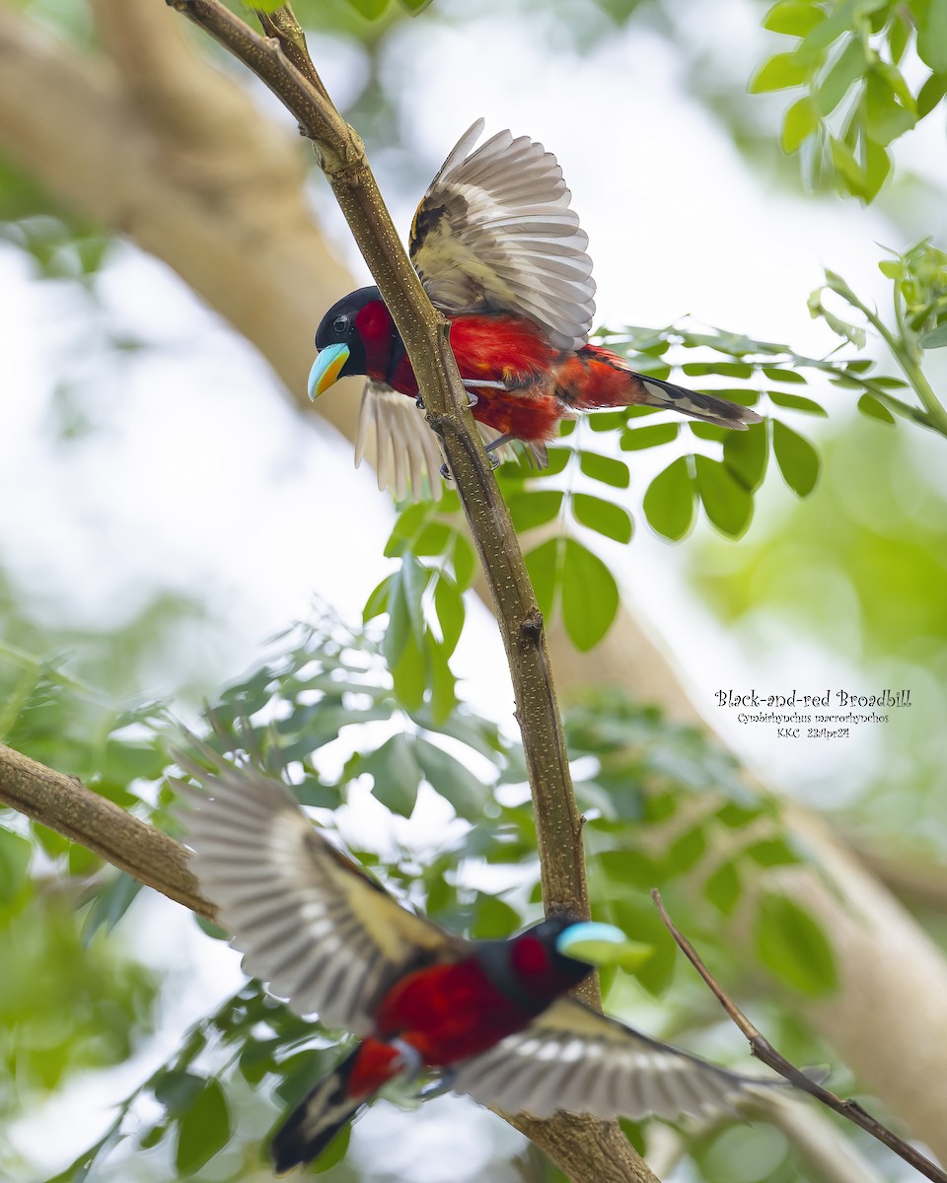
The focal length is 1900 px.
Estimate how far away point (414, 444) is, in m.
1.27
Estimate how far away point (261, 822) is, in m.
0.89
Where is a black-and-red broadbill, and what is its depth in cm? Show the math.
Position in the image: (419, 980)
Endpoints: (187, 838), (732, 1112)
Span in pixels = √((732 − 187)² + (1112 − 838)²) = 610 px
Real span ≈ 29.0 cm
Distance from the camera = focal length × real span / span in pixels = 1900 × 29.0 / 610 = 90.3 cm
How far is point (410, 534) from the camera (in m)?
1.23
